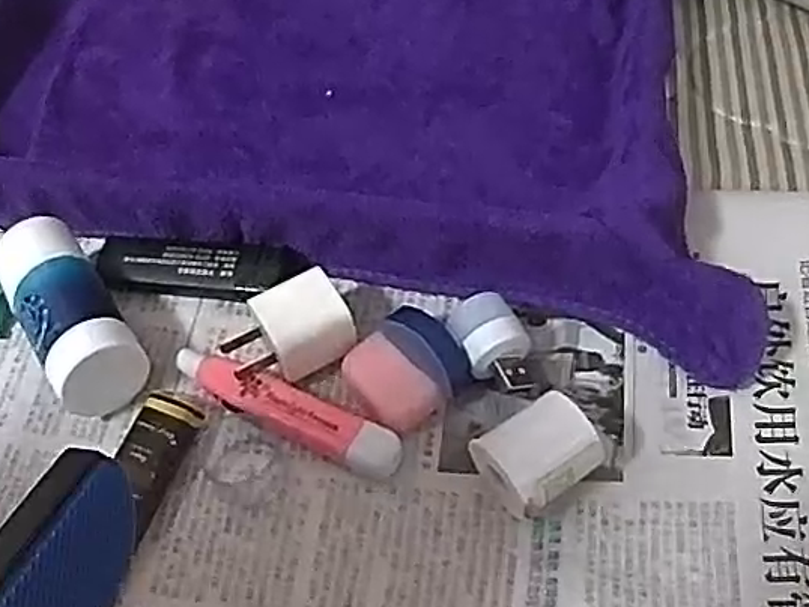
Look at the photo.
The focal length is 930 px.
> Turn the image a quarter turn anticlockwise: which of the white charger plug or the white cube at (x=545, y=451) is then nearer the right-hand edge?
the white cube
> To reach the white charger plug starting at the blue-and-white bottle at (x=71, y=311), which would be the wrong way to move in the image, left or right?
left
> With the camera looking straight north, which compass direction, west or east, leads from the dark brown tube toward the white cube at (x=545, y=451)?
east
> Reading the picture downward from its upper edge, which comes last, the white cube at (x=545, y=451) or the white charger plug?
the white cube
> Would the dark brown tube be in the half of this photo touching the neighbouring image if the neighbour went on the right?
no
> If a detector's box for the white cube at (x=545, y=451) landed squarely on the blue-and-white bottle at (x=71, y=311), is the box displaced to the left or right of where it belongs?
left
